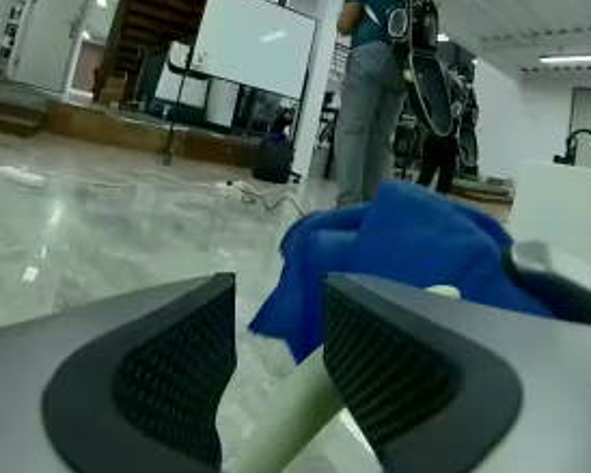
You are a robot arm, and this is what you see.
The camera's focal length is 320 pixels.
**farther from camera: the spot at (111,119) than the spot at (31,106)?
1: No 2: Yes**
2

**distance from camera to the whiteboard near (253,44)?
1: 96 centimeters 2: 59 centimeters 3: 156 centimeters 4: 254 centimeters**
4

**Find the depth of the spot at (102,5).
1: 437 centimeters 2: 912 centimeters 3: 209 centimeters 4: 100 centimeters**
1

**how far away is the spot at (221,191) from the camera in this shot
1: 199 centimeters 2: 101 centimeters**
1

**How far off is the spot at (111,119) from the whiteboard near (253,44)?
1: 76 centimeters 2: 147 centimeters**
2

